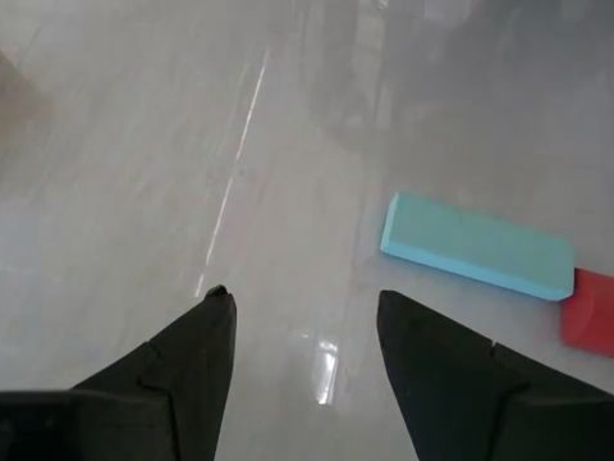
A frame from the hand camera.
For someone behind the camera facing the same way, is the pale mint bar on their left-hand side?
No.

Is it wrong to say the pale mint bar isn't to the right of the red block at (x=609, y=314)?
No.

